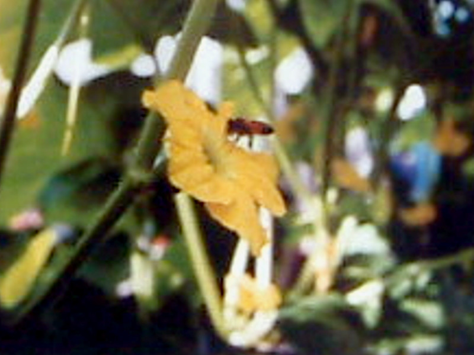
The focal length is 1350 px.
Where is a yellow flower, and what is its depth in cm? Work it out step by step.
Position in the image: (215, 162)
Edge pixels: (159, 87), (266, 240)
Size in pixels = √((266 - 159)² + (240 - 87)²) = 187 px
Actual size ≈ 7.1 cm
Depth = focal length × actual size / size in pixels = 1350 × 7.1 / 187 = 51.3 cm
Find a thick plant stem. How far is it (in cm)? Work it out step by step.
Position in the image: (78, 253)
Edge pixels: (15, 323), (133, 183)
Size in pixels = √((133 - 15)² + (323 - 183)²) = 183 px
Actual size ≈ 7.1 cm
Depth = focal length × actual size / size in pixels = 1350 × 7.1 / 183 = 52.4 cm
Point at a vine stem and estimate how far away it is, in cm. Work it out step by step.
Position in the image: (201, 262)
Edge pixels: (179, 192), (223, 336)
Size in pixels = √((223 - 179)² + (336 - 192)²) = 151 px
Actual size ≈ 6.2 cm
Depth = focal length × actual size / size in pixels = 1350 × 6.2 / 151 = 55.4 cm
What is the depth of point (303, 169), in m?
0.578
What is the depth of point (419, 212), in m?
0.609
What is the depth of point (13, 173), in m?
0.521
